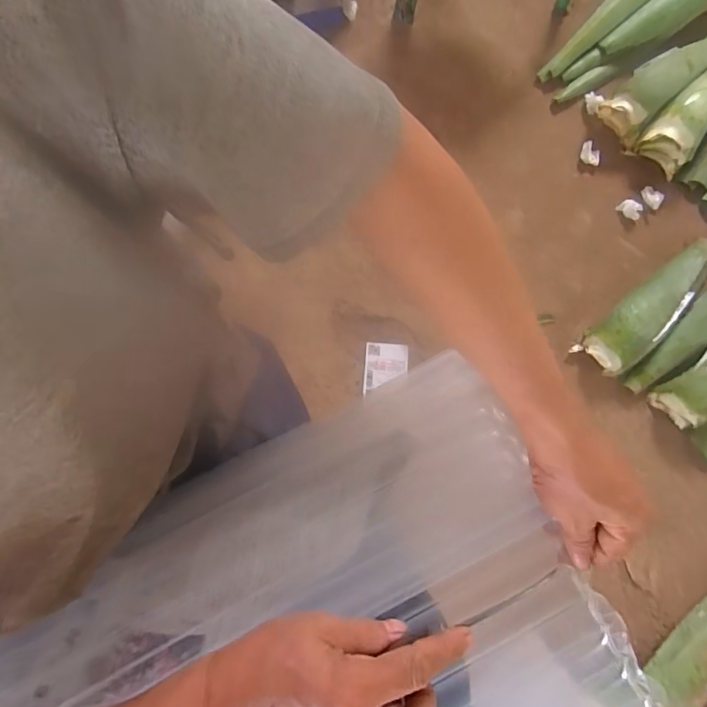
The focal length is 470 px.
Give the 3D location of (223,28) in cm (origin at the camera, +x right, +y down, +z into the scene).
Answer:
(-4.9, -12.5, 17.2)

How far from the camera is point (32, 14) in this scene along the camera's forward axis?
12.8cm

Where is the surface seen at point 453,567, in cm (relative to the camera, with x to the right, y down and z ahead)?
(7.5, 15.2, 35.4)

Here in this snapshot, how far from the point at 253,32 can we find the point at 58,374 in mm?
167

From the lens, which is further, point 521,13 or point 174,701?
point 521,13

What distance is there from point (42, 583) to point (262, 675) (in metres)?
0.135

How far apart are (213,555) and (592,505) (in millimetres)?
258

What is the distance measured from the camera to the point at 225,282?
2.918 ft

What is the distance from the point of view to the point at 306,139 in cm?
20.8

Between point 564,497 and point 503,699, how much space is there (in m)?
0.511

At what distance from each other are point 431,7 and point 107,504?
44.83 inches

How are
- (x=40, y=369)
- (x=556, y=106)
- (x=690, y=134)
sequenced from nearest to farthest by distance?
(x=40, y=369) → (x=690, y=134) → (x=556, y=106)

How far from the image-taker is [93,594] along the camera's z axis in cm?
34.8

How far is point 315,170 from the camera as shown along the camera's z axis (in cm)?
21.5

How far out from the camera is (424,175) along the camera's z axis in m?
0.253

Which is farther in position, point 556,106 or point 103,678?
point 556,106

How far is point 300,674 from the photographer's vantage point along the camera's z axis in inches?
11.34

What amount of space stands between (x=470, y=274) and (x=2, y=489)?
0.254m

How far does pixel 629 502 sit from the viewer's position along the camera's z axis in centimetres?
30.8

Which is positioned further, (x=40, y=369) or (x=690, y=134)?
(x=690, y=134)

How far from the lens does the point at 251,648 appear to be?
1.006 feet

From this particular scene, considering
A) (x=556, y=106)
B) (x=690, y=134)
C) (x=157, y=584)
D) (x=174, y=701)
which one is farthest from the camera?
(x=556, y=106)

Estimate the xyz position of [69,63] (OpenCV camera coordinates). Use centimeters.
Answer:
(-8.4, -8.8, 14.1)
